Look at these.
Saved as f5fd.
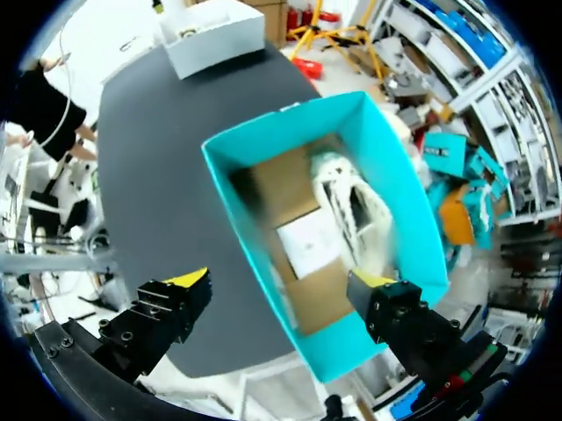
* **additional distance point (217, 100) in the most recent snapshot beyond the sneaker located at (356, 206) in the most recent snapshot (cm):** 6.2
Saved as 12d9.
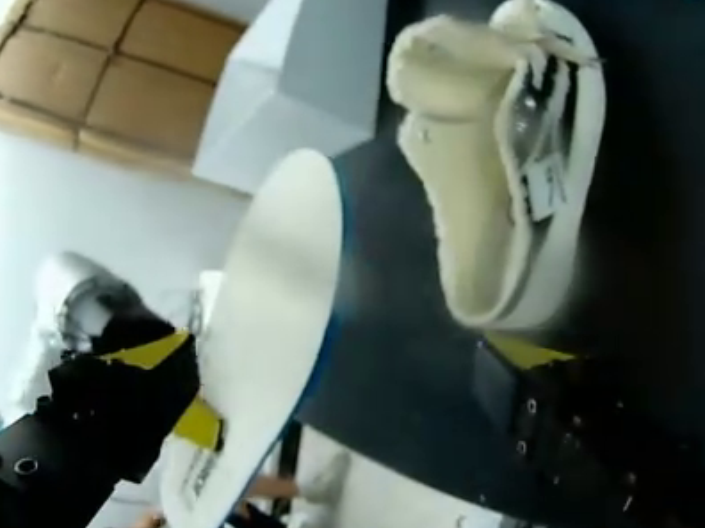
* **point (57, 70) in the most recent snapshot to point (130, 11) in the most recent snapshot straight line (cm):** 42.6
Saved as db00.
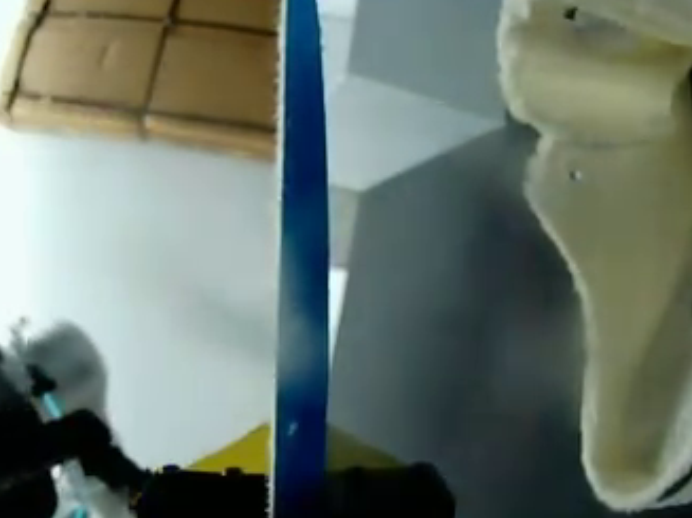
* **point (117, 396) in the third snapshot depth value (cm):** 133.2
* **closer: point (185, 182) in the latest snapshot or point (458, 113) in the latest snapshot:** point (458, 113) in the latest snapshot
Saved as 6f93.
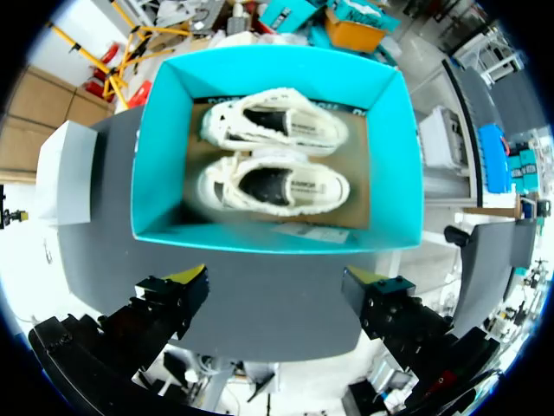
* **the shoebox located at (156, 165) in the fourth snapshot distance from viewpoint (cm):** 24.2
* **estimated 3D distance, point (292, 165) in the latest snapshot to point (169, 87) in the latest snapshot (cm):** 26.1
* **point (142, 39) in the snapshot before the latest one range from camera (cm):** 127.1
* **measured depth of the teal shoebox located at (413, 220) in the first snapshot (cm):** 27.8
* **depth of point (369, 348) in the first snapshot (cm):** 21.5
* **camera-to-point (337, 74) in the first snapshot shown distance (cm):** 137.8
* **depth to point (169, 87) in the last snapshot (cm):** 23.0
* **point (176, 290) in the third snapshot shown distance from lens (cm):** 140.0
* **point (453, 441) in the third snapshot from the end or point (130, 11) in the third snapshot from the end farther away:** point (130, 11) in the third snapshot from the end
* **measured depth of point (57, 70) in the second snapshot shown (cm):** 99.0
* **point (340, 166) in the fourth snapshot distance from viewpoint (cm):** 34.5
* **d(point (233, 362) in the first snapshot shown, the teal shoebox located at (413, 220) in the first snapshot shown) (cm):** 49.3
